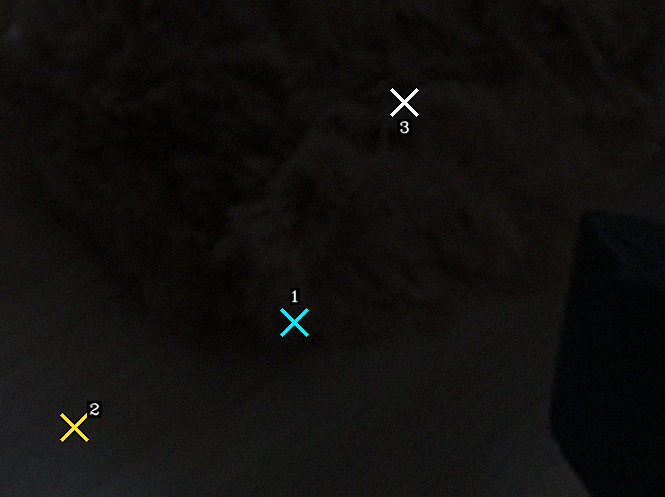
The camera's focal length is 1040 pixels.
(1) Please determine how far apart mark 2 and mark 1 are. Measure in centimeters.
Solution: 6.9 centimetres
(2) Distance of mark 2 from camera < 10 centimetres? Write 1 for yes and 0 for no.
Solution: 0
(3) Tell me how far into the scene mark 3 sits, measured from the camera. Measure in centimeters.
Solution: 17.0 centimetres
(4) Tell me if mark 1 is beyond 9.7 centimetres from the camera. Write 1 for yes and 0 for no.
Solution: 1
